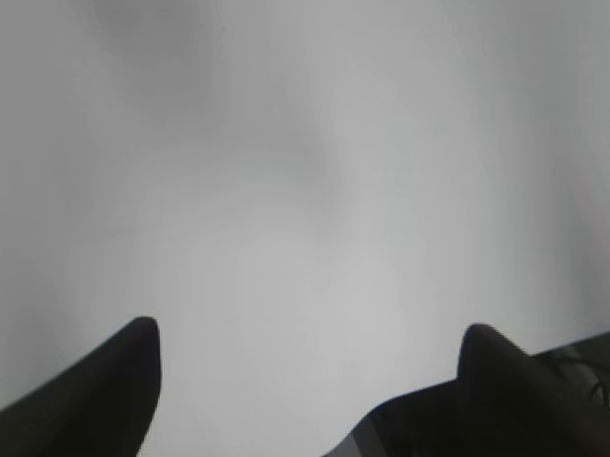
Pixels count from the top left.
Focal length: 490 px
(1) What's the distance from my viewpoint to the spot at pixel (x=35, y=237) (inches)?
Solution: 11.5 in, roughly.
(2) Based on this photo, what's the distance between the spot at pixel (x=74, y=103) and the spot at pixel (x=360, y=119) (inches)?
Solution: It's about 6.8 in.
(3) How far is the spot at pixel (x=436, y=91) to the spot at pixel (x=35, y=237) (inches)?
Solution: Best guess: 10.3 in.
